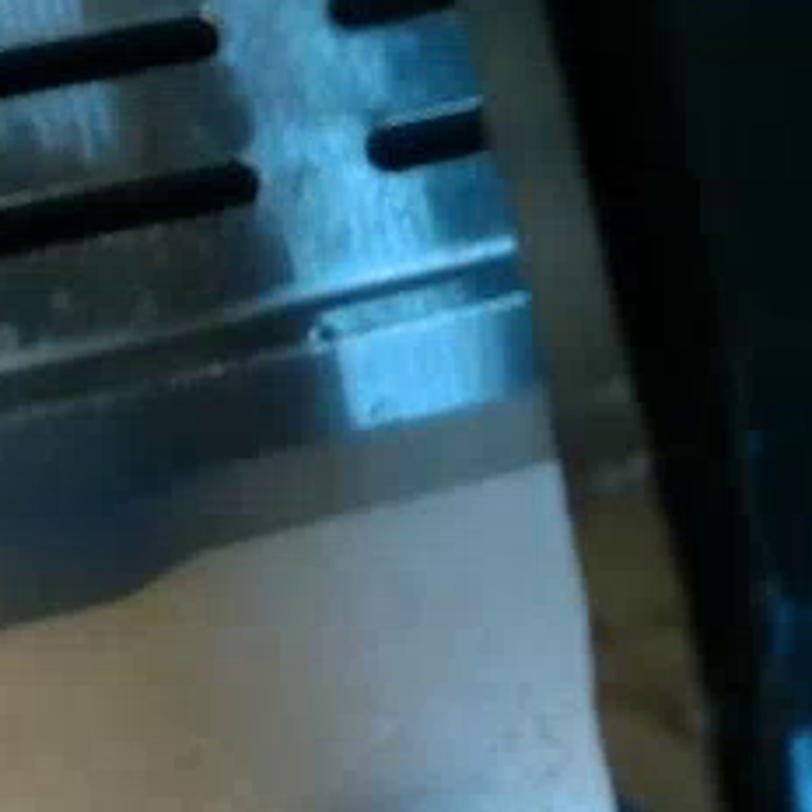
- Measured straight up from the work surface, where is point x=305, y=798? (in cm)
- Approx. 0.0 cm.
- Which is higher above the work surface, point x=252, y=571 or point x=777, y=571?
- Point x=777, y=571.
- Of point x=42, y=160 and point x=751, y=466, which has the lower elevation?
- Point x=42, y=160.
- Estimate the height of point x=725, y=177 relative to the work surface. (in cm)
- Approx. 19.6 cm.
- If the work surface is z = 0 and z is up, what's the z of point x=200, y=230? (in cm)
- Approx. 5.7 cm.
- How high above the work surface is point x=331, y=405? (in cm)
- Approx. 5.6 cm.
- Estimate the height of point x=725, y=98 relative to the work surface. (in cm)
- Approx. 19.7 cm.
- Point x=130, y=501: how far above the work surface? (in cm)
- Approx. 4.9 cm.
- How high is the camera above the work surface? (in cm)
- Approx. 27.8 cm.
